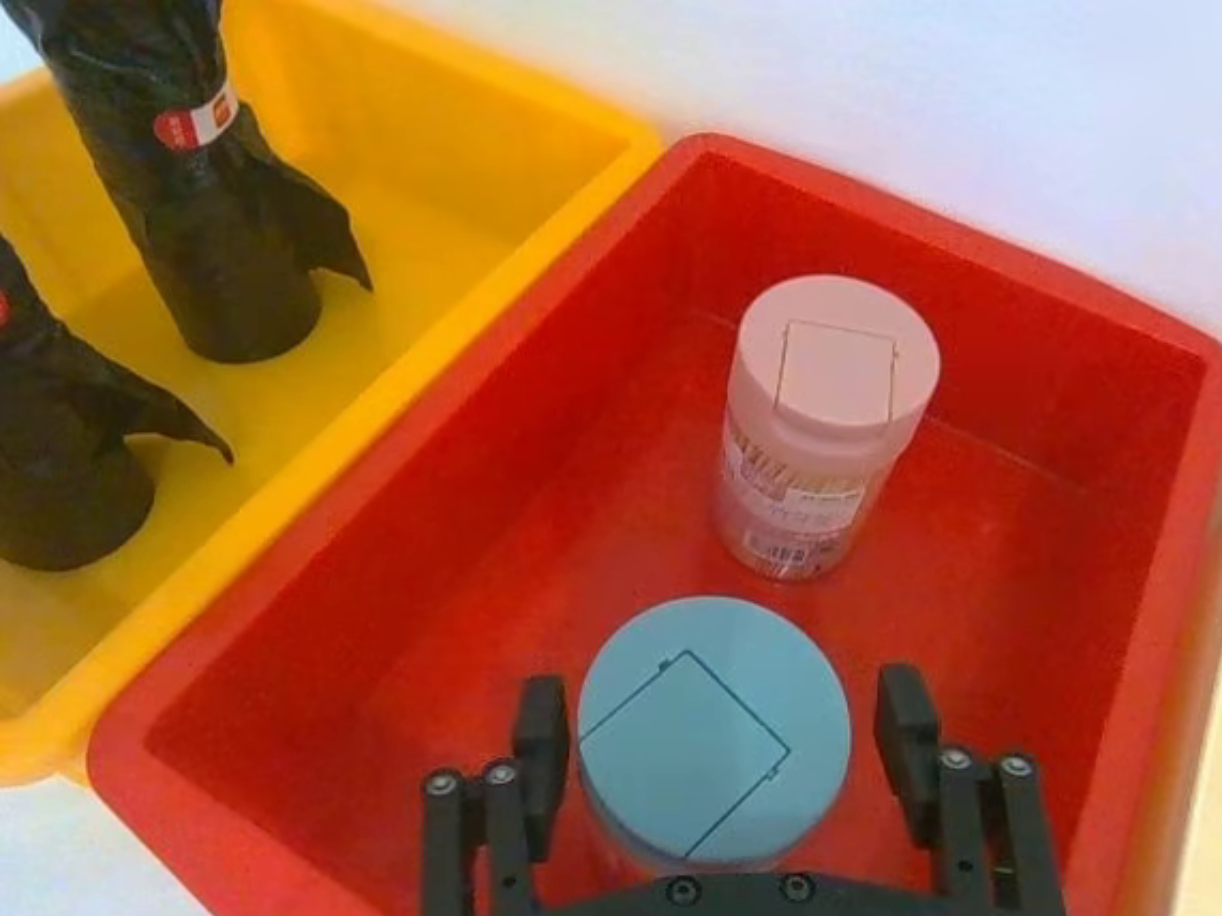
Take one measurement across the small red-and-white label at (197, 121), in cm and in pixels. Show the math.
True span ≈ 2.4 cm
Endpoints: (160, 140), (239, 102)
Span in the image = sqrt((239 - 160)^2 + (140 - 102)^2) = 88 px
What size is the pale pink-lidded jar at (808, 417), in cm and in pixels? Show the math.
True span ≈ 8.7 cm
Endpoints: (742, 559), (870, 286)
Span in the image = sqrt((870 - 742)^2 + (559 - 286)^2) = 302 px
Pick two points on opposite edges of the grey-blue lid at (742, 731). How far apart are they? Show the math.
True span ≈ 4.8 cm
Endpoints: (578, 731), (848, 731)
Span in the image = 848 - 578 = 270 px
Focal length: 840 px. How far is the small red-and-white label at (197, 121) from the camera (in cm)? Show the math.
Depth = focal length * true span / span in the image = 840 * 2.4 / 88 = 22.9 cm
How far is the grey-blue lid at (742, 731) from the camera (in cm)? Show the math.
Depth = focal length * true span / span in the image = 840 * 4.8 / 270 = 14.9 cm
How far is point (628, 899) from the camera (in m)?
0.103
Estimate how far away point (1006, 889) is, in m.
0.120
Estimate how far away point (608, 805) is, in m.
0.142
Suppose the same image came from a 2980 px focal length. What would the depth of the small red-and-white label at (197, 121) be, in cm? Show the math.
Depth = focal length * true span / span in the image = 2980 * 2.4 / 88 = 81.3 cm
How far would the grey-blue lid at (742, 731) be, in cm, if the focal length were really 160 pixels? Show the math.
Depth = focal length * true span / span in the image = 160 * 4.8 / 270 = 2.8 cm
